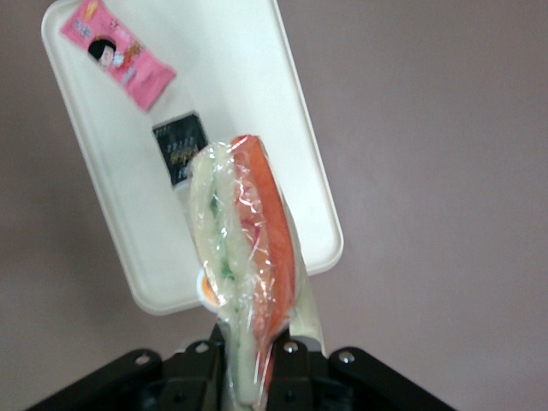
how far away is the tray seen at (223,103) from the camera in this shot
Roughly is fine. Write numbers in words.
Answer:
Thirty-eight centimetres.
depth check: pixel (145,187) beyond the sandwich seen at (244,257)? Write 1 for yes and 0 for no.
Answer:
1
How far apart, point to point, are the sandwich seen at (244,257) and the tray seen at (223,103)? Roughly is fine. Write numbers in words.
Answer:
Thirty centimetres.
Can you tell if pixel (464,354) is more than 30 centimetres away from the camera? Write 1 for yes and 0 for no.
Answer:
1
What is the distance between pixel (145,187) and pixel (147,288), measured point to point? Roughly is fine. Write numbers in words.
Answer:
Thirteen centimetres.
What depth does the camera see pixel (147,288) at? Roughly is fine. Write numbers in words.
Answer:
Forty-one centimetres.
